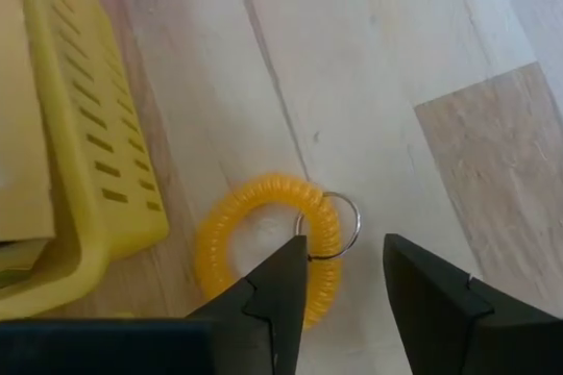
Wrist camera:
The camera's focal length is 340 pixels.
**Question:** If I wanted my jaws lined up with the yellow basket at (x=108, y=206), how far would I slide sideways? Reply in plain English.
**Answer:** Relative to the jaws, the side-to-side position of the yellow basket at (x=108, y=206) is 2.3 in left.

